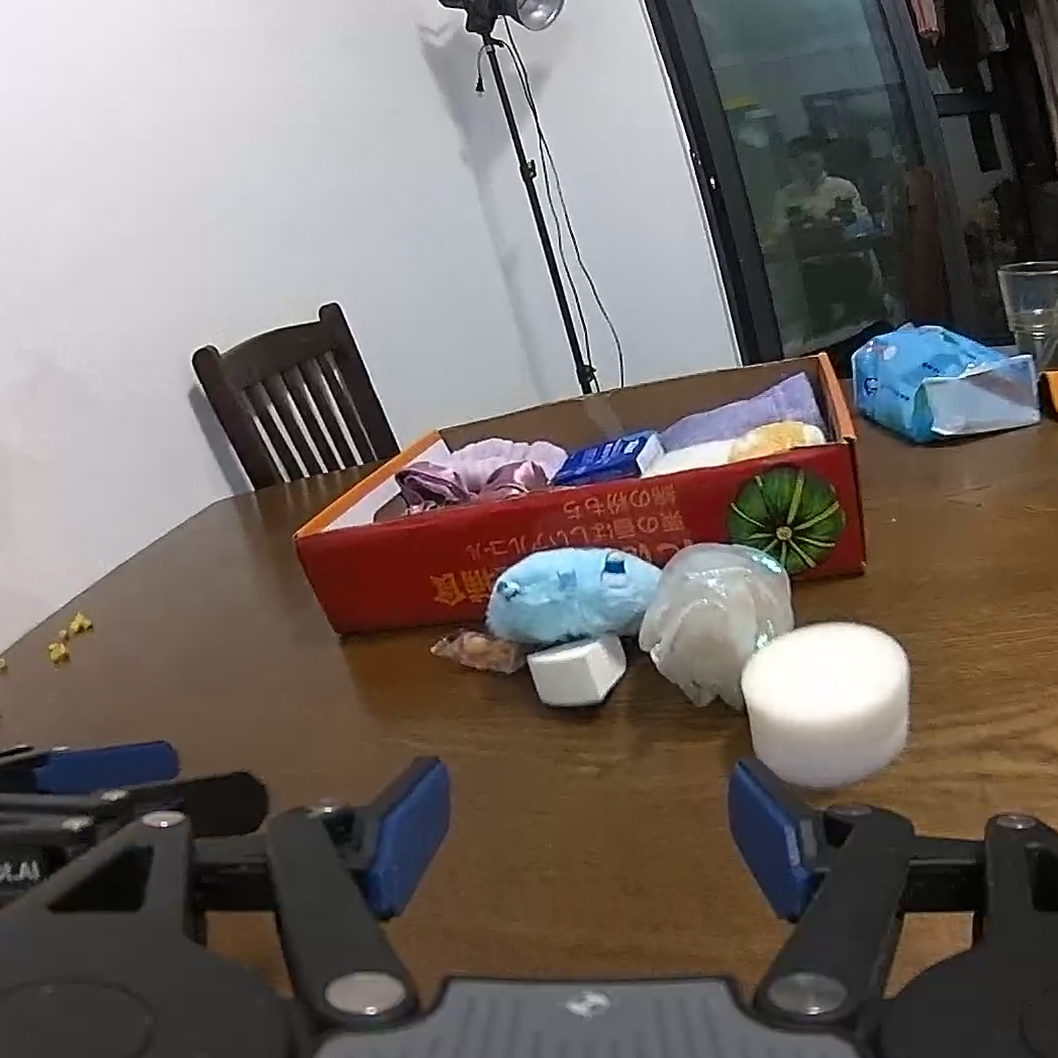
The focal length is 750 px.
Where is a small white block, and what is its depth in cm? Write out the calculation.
Position in the image: (579, 671)
Endpoints: (534, 684), (626, 664)
Size in pixels = √((626 - 534)² + (684 - 664)²) = 94 px
Actual size ≈ 4.0 cm
Distance from the camera = focal length · actual size / size in pixels = 750 · 4.0 / 94 = 31.9 cm
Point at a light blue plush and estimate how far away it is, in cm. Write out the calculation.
Position in the image: (551, 598)
Endpoints: (573, 549), (573, 639)
Size in pixels = 639 - 549 = 90 px
Actual size ≈ 3.8 cm
Distance from the camera = focal length · actual size / size in pixels = 750 · 3.8 / 90 = 31.7 cm
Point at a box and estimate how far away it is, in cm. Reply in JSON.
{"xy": [405, 571], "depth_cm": 41.6}
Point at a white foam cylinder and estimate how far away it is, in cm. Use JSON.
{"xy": [827, 689], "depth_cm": 23.9}
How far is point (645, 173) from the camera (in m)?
1.721
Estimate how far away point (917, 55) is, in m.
1.407
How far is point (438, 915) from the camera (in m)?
0.232
